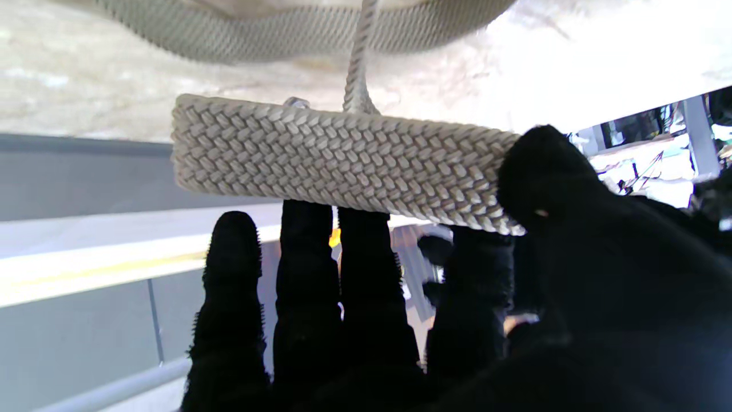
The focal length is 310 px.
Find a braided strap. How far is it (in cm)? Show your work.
Position in the image: (377, 163)
Opposite edges: (343, 206), (356, 113)
Apparent size = √((356 - 343)² + (206 - 113)²) = 94 px
True size ≈ 3.0 cm
Distance from the camera = focal length × true size / apparent size = 310 × 3.0 / 94 = 9.9 cm
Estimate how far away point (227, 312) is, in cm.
10.2
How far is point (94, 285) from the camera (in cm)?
28.7
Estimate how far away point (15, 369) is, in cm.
23.8
